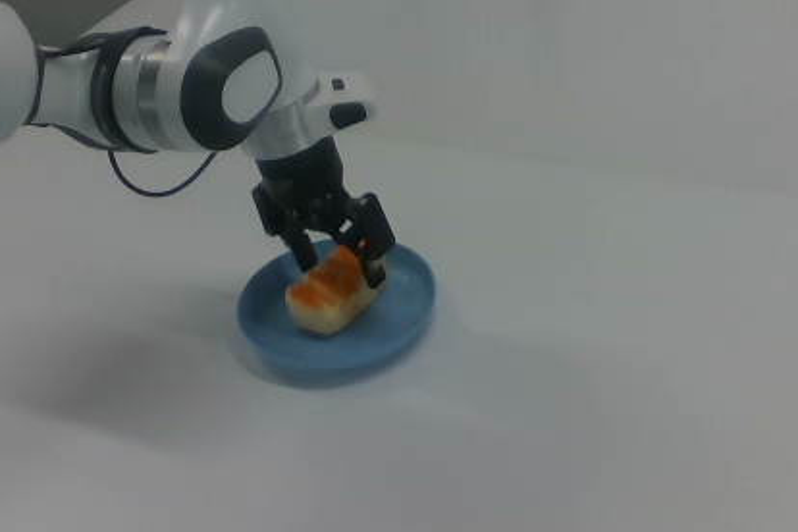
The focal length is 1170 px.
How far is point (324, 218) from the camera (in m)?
1.088
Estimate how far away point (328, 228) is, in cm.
108.9
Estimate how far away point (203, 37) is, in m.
0.920
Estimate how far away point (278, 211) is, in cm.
115.6
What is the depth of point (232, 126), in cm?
92.5
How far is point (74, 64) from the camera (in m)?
0.950
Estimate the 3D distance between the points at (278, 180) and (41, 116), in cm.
22.6
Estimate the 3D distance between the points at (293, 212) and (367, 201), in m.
0.081
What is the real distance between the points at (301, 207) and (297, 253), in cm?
7.3
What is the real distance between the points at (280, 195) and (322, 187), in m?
0.040
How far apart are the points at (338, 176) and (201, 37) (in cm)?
21.3
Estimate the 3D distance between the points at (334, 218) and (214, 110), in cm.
21.4
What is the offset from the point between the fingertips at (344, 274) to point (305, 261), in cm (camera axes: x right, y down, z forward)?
-3.9, -1.3, 1.5
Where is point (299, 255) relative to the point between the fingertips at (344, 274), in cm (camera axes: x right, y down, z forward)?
-4.4, -1.9, 0.7
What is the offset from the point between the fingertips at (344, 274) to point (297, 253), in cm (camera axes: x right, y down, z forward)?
-4.6, -2.1, 0.5
